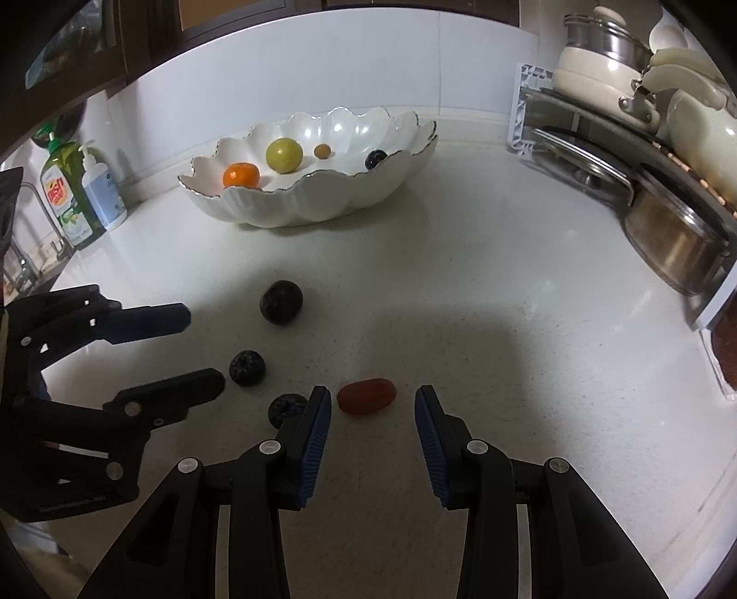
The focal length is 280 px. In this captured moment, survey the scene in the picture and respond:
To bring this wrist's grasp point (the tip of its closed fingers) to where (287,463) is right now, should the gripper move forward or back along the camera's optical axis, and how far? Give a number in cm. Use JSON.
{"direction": "back", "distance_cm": 5.7}

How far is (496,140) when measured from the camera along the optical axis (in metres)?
0.40

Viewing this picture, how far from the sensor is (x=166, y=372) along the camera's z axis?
15.9cm

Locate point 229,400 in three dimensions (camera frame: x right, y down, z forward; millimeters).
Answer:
(-84, 49, 147)

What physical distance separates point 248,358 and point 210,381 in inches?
1.58

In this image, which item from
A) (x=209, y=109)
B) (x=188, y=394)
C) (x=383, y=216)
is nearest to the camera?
(x=188, y=394)

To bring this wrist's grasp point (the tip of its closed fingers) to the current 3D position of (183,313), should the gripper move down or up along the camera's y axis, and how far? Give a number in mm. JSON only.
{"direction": "up", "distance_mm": 39}

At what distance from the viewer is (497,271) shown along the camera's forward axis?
0.662 ft

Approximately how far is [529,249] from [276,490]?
0.25 m

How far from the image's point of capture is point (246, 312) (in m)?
0.19

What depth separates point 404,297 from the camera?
0.19 m

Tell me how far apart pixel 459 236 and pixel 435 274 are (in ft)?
0.18

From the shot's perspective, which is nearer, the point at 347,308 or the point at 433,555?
the point at 433,555

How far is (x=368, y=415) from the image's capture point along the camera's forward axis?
0.14m

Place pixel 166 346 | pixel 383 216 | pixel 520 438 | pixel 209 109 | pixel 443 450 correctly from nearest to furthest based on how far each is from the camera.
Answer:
pixel 443 450
pixel 520 438
pixel 166 346
pixel 383 216
pixel 209 109

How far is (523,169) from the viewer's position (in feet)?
1.10

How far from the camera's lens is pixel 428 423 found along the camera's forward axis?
0.10 meters

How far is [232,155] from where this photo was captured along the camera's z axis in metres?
0.30

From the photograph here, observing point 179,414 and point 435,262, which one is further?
point 435,262

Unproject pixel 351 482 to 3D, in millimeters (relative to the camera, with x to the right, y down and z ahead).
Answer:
(-10, 79, 119)

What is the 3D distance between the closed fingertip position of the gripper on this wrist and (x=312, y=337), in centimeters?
6.4

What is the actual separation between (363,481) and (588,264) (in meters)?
0.26

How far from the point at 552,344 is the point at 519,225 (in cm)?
13.8

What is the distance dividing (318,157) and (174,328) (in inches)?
12.11

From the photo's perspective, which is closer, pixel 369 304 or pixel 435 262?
pixel 369 304

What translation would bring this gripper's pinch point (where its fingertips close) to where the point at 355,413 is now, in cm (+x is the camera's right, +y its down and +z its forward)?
(-1.0, 1.1, 0.7)

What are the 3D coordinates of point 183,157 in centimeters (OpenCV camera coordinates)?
(-34.2, -28.7, 36.7)
